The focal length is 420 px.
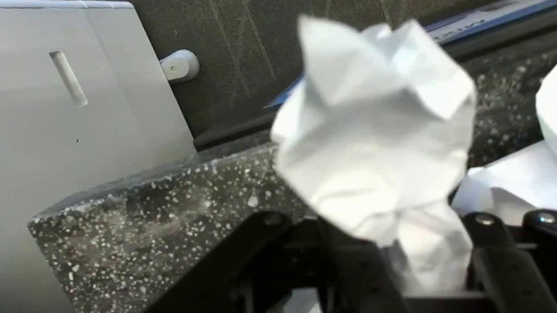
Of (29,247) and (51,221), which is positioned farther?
(29,247)

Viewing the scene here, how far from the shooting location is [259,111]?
40.6 centimetres

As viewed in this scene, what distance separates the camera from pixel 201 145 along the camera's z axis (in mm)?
395

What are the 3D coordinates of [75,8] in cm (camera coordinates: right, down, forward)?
(-39.3, -28.9, 82.3)

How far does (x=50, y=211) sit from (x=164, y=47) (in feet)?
3.049

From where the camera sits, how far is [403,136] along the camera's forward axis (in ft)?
0.400

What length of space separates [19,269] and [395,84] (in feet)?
2.015

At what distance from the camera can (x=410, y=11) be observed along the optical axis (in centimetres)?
92.5

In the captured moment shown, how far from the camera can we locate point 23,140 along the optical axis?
0.635 meters

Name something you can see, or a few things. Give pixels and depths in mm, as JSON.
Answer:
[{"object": "tissue", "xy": [375, 132], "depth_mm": 122}]

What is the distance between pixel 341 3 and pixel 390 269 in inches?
37.17

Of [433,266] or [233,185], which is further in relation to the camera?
[233,185]

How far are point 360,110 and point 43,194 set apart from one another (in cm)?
64.4

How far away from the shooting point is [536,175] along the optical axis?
0.145 metres

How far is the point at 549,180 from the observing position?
143mm

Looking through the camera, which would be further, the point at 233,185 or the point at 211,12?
the point at 211,12

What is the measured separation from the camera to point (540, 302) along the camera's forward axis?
79mm

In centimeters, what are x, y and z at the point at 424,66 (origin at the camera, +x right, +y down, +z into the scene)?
(4.3, -2.7, 12.1)
